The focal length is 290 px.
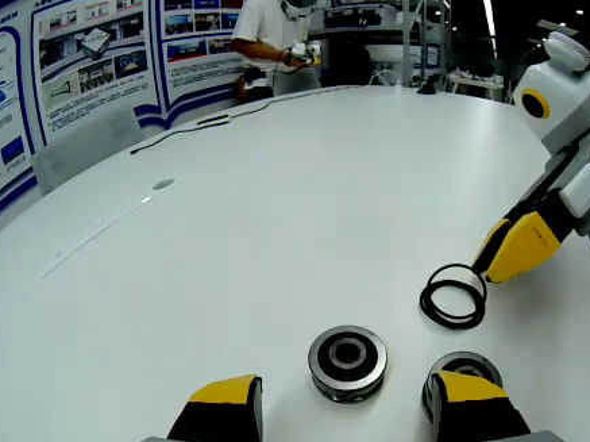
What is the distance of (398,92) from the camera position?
1.192 meters

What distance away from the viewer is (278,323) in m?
0.181

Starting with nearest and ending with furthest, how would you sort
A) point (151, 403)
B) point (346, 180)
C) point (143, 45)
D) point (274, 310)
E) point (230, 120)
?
point (151, 403) → point (274, 310) → point (346, 180) → point (230, 120) → point (143, 45)

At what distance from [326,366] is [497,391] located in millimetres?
85

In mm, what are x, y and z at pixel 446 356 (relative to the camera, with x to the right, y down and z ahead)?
(77, 70, 121)

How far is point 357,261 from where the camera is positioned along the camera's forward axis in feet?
0.734

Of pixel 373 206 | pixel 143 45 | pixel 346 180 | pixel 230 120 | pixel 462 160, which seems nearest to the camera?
pixel 373 206

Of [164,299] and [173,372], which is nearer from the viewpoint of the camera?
[173,372]

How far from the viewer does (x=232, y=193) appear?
367 millimetres

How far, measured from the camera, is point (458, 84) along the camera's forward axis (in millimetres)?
4079

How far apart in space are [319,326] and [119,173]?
2.080 feet

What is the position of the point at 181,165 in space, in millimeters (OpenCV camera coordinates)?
(-226, -110, 527)

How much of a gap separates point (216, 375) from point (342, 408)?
7.8 centimetres

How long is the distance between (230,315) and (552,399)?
0.726 feet

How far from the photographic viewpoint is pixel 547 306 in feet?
0.472

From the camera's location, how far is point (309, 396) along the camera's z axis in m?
0.133

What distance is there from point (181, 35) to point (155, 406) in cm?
249.4

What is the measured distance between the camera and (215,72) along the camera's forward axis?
2.247 metres

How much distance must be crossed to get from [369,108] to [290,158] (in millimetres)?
490

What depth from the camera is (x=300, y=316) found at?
18.4 centimetres

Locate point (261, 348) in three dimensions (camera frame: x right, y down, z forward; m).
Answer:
(-0.023, 0.078, 0.166)

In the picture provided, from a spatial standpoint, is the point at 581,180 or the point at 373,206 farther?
the point at 373,206

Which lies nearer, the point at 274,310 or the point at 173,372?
the point at 173,372
